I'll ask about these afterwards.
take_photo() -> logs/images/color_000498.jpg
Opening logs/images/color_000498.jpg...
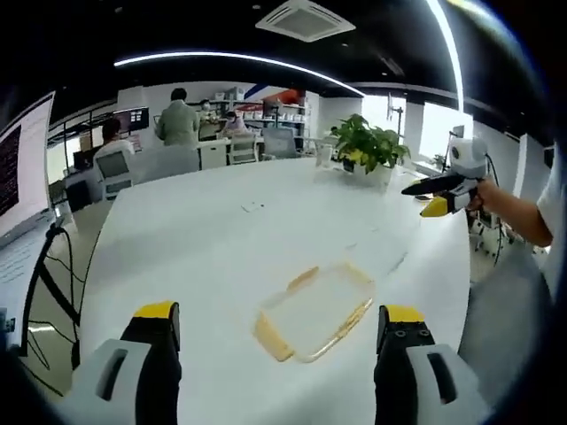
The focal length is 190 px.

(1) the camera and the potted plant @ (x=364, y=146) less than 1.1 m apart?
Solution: Yes
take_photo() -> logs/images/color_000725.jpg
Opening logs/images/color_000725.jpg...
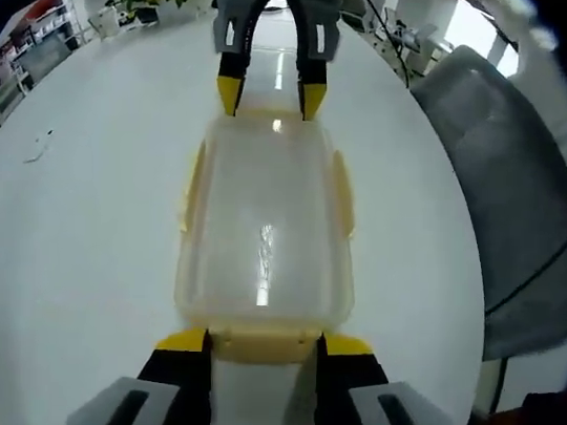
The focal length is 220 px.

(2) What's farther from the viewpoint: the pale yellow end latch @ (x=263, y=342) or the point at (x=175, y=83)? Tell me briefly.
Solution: The point at (x=175, y=83) is the more distant one.
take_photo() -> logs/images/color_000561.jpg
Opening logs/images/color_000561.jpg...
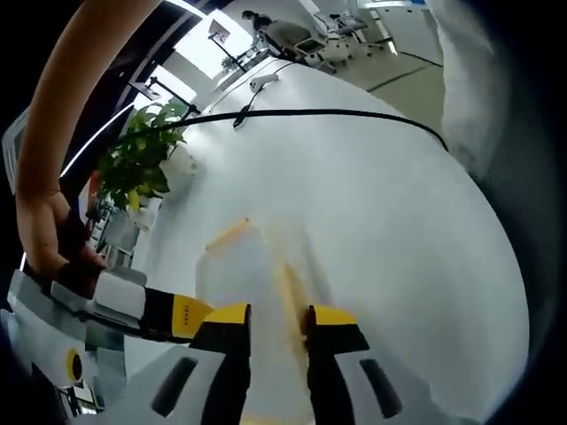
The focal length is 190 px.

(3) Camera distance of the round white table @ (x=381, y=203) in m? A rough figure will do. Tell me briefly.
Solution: About 0.2 m from the camera.
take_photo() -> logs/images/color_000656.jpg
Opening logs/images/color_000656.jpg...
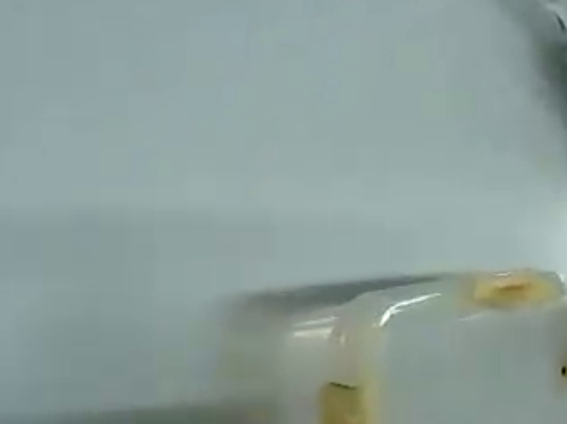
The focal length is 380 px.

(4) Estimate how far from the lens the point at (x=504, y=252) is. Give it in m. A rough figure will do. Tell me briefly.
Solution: It's about 0.3 m away.
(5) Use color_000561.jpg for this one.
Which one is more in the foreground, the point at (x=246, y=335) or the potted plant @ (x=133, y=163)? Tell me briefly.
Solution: The nearer one is the point at (x=246, y=335).
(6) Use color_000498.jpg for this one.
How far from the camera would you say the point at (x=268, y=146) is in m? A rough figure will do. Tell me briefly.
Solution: Depth: 2.3 m.
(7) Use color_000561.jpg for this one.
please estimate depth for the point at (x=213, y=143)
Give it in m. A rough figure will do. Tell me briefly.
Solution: 0.6 m, roughly.
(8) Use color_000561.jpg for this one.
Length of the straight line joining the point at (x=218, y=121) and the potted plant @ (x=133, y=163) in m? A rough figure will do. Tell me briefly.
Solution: 0.5 m or so.
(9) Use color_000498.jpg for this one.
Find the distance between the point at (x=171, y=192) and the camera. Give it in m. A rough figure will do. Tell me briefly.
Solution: It's about 0.6 m away.
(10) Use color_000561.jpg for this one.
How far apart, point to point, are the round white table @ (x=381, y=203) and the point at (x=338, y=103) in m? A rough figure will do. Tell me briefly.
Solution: That's roughly 0.2 m.
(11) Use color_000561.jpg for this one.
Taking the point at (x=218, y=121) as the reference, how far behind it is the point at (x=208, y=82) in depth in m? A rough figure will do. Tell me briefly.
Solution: Looks like 2.2 m.
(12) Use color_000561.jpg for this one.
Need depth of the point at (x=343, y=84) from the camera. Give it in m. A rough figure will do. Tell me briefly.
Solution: Depth: 0.3 m.
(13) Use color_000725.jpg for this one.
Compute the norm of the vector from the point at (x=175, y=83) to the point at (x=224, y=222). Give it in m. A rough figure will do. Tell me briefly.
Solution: ~0.2 m
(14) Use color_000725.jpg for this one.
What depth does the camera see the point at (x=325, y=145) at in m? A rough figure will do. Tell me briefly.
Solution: Roughly 0.2 m from the viewpoint.
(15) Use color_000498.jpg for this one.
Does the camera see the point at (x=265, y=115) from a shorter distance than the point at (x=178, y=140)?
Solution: No
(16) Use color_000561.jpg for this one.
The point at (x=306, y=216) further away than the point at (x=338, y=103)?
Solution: No
